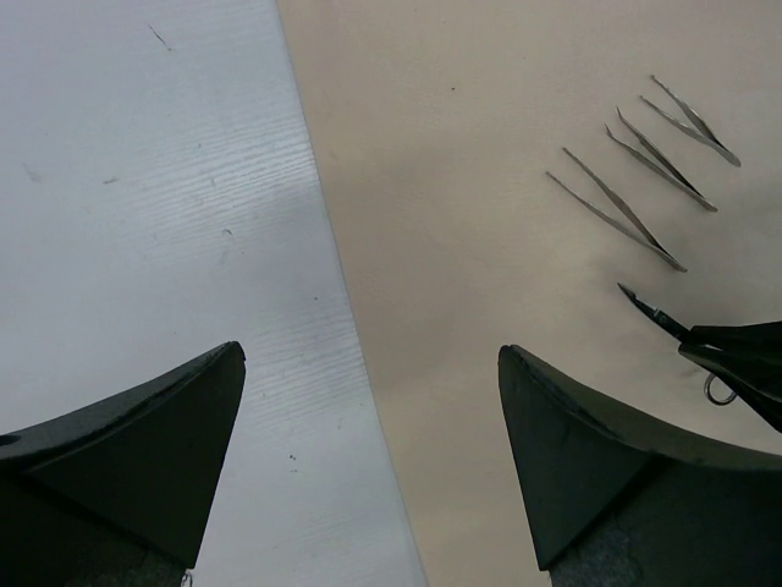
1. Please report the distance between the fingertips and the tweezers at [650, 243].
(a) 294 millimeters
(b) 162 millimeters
a
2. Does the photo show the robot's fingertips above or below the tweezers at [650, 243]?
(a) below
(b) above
a
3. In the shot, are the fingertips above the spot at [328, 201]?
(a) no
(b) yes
a
